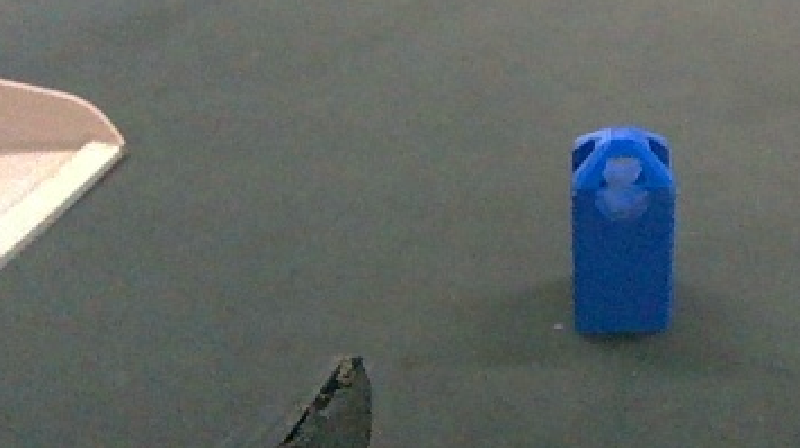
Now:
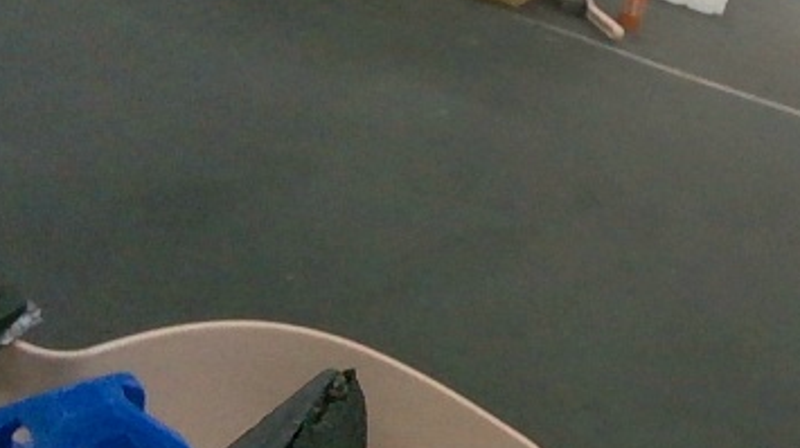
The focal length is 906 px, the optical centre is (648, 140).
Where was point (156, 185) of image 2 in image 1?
[105, 19]
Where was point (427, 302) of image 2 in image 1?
[398, 49]
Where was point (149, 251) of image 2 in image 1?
[110, 64]
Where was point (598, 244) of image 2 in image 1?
out of view
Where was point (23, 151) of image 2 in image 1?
out of view
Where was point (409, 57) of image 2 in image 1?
out of view
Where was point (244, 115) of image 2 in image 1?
out of view
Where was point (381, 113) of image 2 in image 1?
out of view
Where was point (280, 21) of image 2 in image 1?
out of view
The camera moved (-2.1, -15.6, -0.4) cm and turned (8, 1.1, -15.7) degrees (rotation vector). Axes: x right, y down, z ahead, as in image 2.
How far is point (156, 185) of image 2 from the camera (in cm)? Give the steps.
Match in image 1: (105, 19)
Lens distortion: small
Corrected for the turn = (105, 19) rotated by (-8, -1.1, 15.7) degrees = (128, 1)
Shift in y = 1 - 185 = -184 px
Pixels from centre = 1 - 140 = -139 px
Depth = (focal length * move down - pixels from centre * move ahead) / shift = (906 * (-15.6) - (-139) * (-0.4)) / (-184) = (-14133.6 - 55.6) / (-184) = -14189.2 / (-184) = 77.1 cm
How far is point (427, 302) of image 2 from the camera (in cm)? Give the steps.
Match in image 1: (398, 49)
Lens distortion: small
Corrected for the turn = (398, 49) rotated by (-8, -1.1, 15.7) degrees = (399, 108)
Shift in y = 108 - 302 = -194 px
Pixels from centre = 108 - 140 = -32 px
Depth = (focal length * move down - pixels from centre * move ahead) / shift = (906 * (-15.6) - (-32) * (-0.4)) / (-194) = (-14133.6 - 12.8) / (-194) = -14146.4 / (-194) = 72.9 cm
